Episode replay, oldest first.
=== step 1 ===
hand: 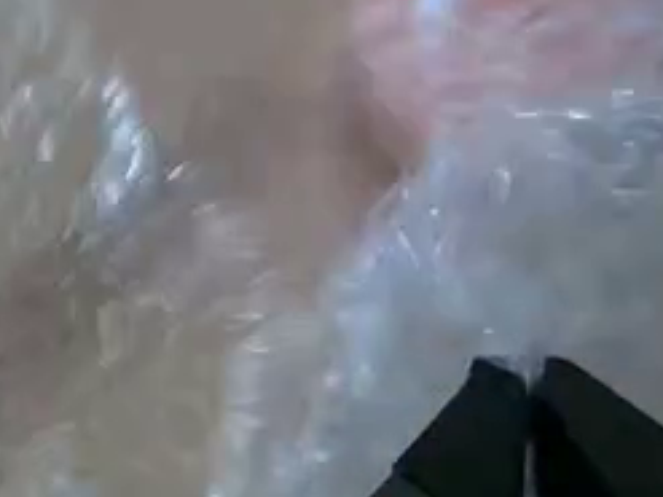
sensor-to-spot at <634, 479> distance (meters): 0.07
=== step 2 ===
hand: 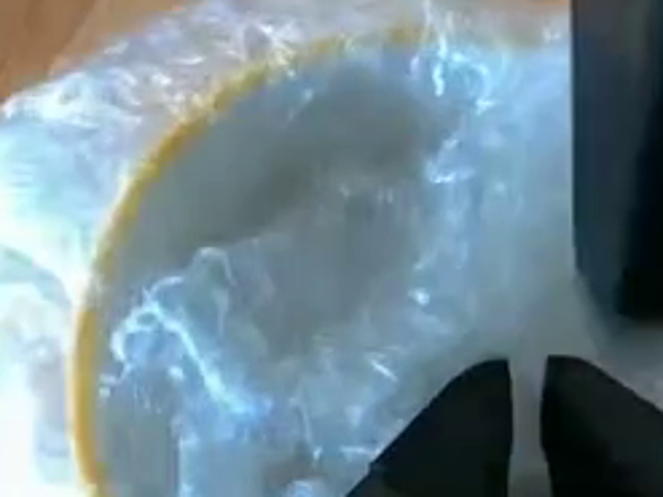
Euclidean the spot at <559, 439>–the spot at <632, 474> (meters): 0.02
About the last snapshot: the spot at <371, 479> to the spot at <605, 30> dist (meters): 0.04
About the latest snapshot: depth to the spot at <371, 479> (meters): 0.07
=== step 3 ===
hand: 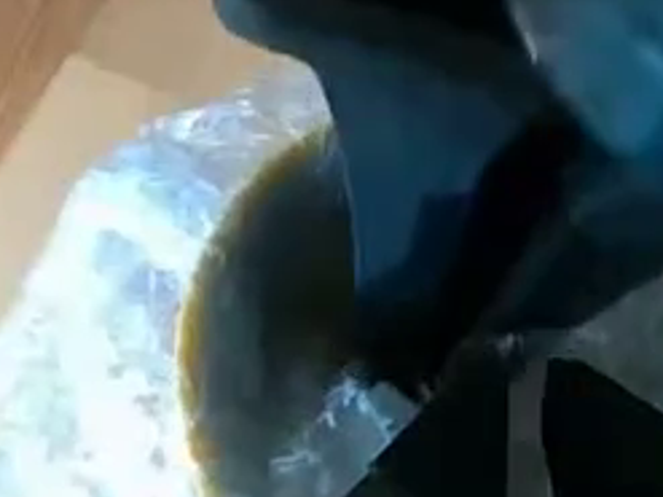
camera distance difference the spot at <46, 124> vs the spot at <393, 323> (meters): 0.08
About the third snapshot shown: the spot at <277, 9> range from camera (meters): 0.08
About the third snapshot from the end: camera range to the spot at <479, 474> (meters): 0.07
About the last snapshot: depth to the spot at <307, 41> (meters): 0.08
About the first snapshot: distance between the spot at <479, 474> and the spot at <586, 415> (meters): 0.02
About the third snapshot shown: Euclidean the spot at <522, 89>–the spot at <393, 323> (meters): 0.05
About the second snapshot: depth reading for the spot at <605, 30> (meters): 0.07
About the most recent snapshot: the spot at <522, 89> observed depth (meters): 0.08
